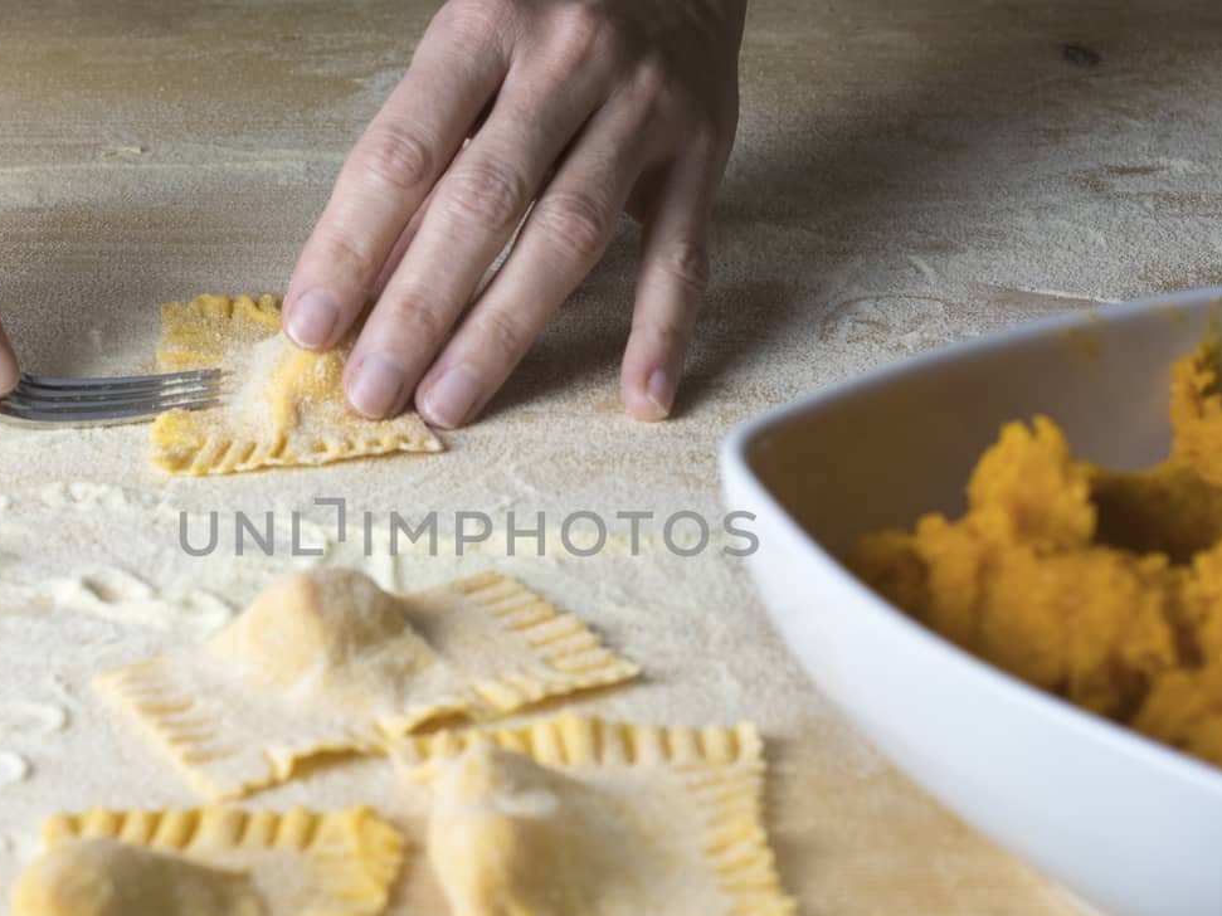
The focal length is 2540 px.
**Question:** how far apart the square ravioli at x=353, y=672 and the spot at pixel x=57, y=501
**Answer:** 8.2 cm.

**Question:** Is the square ravioli at x=353, y=672 more than 78 cm from where the picture was taken? (Y/N)
**Answer:** N.

**Question:** Could you estimate how far the spot at pixel x=925, y=666 is from the camera?
**Answer:** 33.6 cm.

**Question:** I'd like the distance from the camera to the spot at pixel x=57, y=501.
**Answer:** 44.7 cm.

**Question:** Tell me if the spot at pixel x=1129, y=838 is beyond 10 cm from the camera. (Y/N)
**Answer:** Y.

